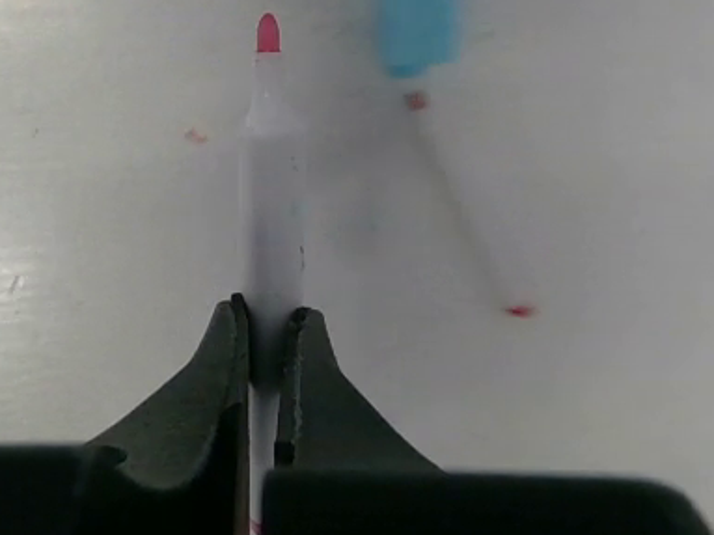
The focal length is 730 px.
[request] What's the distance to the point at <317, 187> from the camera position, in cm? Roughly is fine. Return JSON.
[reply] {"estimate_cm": 23}
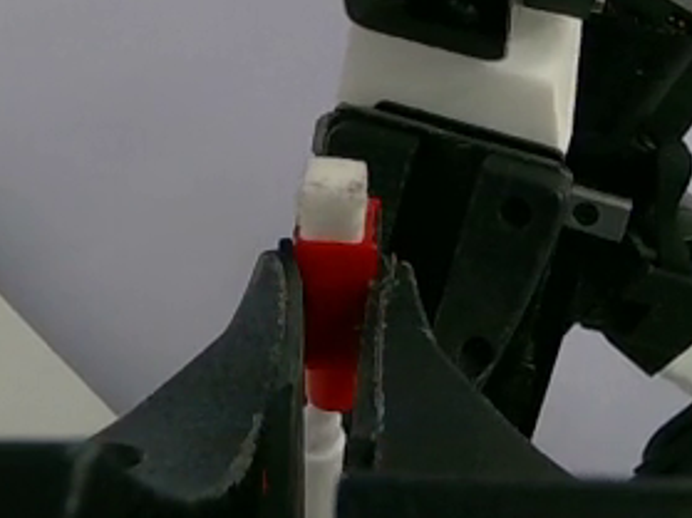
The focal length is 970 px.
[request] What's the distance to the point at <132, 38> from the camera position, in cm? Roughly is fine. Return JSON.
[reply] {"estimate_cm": 81}
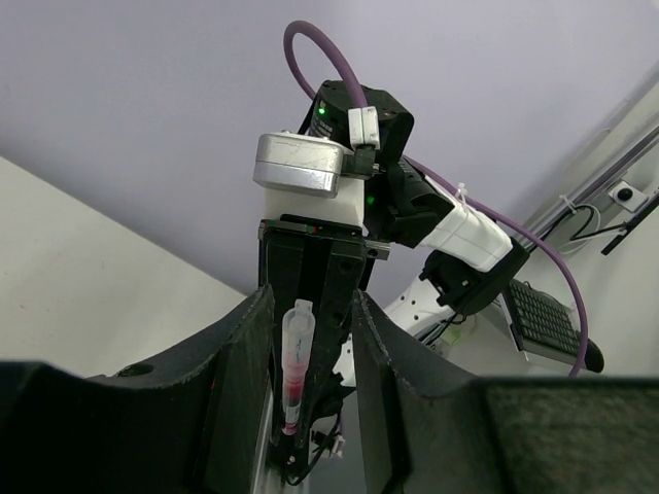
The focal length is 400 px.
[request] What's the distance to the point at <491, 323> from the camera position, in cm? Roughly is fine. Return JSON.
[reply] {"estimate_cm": 95}
